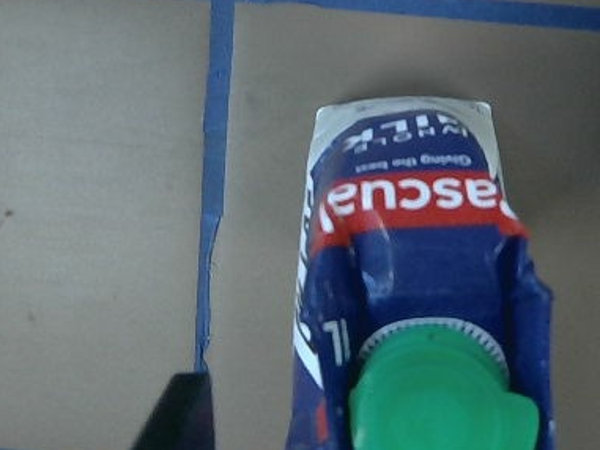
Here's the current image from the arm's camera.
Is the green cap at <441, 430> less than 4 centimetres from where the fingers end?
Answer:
yes
